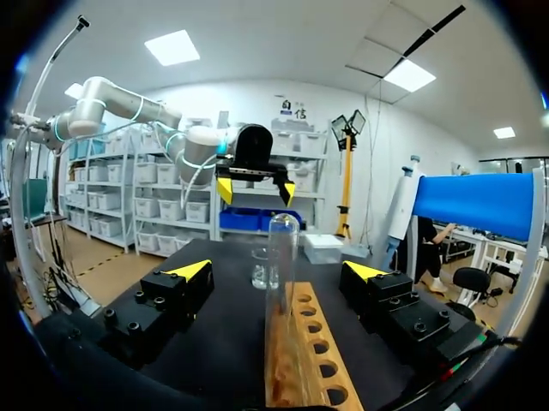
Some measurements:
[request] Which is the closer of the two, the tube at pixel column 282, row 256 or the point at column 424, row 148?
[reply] the tube at pixel column 282, row 256
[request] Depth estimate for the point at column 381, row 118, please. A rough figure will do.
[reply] about 238 centimeters
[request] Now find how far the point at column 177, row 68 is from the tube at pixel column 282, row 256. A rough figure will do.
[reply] about 294 centimeters
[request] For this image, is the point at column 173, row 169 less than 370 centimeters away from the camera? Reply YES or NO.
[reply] YES
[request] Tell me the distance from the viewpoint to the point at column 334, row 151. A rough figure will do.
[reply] about 234 centimeters
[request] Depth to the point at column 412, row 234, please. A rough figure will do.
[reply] about 29 centimeters
